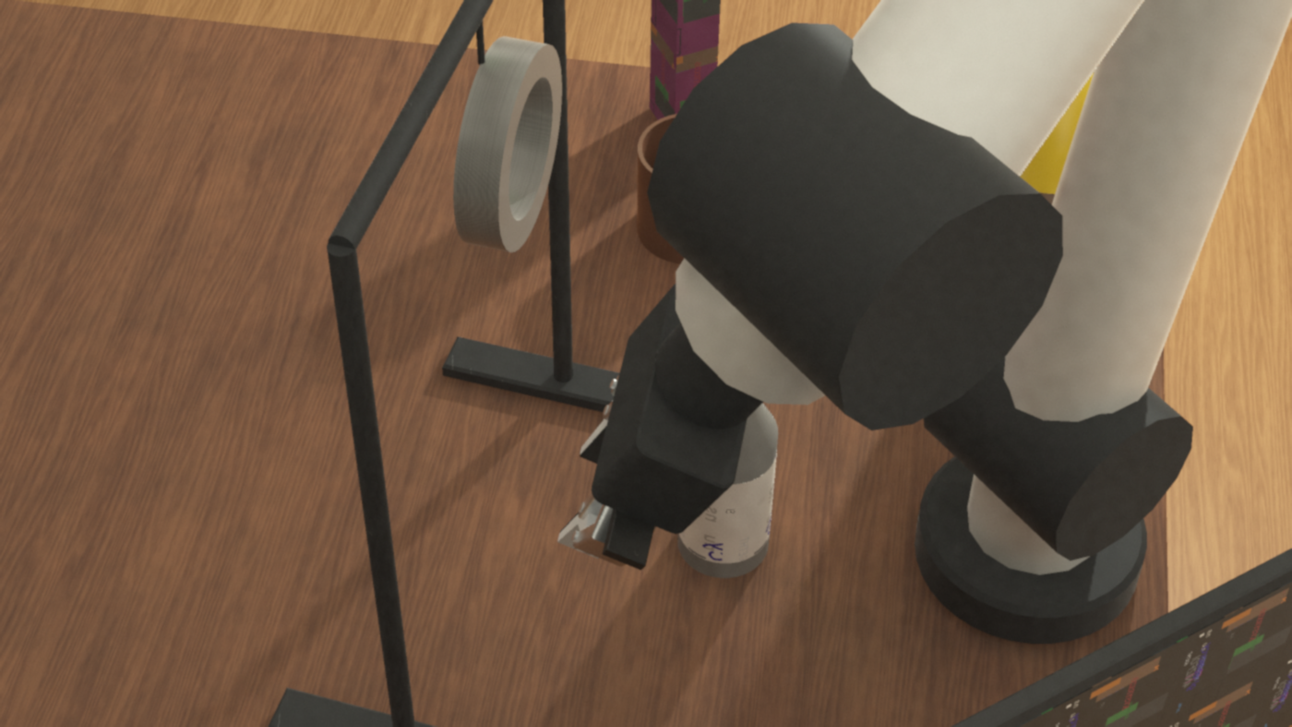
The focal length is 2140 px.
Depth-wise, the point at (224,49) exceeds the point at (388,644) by 0.52 m.
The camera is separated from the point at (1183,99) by 1.04 m.
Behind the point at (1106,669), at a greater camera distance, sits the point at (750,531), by 0.53 m.
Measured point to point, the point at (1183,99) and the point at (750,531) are 0.40 m apart.
